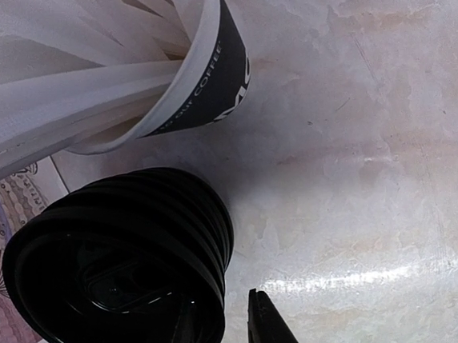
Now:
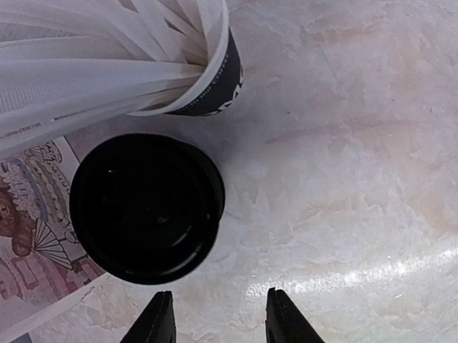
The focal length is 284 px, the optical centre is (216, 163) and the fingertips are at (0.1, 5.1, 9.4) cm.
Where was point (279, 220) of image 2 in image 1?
[291, 259]
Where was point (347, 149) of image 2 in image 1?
[383, 176]
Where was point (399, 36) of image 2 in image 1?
[453, 28]
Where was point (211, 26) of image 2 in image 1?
out of view
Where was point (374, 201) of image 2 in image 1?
[410, 241]
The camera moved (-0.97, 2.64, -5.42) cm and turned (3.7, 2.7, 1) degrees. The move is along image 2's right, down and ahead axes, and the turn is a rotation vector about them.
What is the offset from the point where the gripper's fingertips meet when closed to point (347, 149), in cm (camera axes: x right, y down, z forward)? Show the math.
In image 1: (383, 176)
Lens distortion: noticeable, but triangulation still works here
With the camera's turn undone = (383, 176) rotated by (-3.7, -2.7, -1) degrees = (367, 191)
Shift in y = 191 − 149 = 42 px
Pixels from centre = 191 − 163 = 28 px
Depth = (focal length × move down − pixels from centre × move ahead) / shift = (284 × 2.64 − 28 × (-5.42)) / 42 = (749.76 − (-151.76)) / 42 = 901.52 / 42 = 21.5 cm
Right of the camera ≈ 10.7 cm
Down from the camera ≈ -1.1 cm
Offset = (right, down, depth) − fingertips = (10.7, -1.1, 21.5) − (0.1, 5.1, 9.4) = (10.6, -6.2, 12.1) cm
Between the fingers? no
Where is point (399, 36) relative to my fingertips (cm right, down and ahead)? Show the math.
In image 1: (453, 28)
Lens distortion: too large to triangulate
Depth by eye ≈ 19.2 cm
Right of the camera ≈ 15.9 cm
Down from the camera ≈ -11.0 cm
Offset = (right, down, depth) − fingertips = (15.9, -11.0, 19.2) − (0.1, 5.1, 9.4) = (15.8, -16.1, 9.8) cm
Between the fingers? no
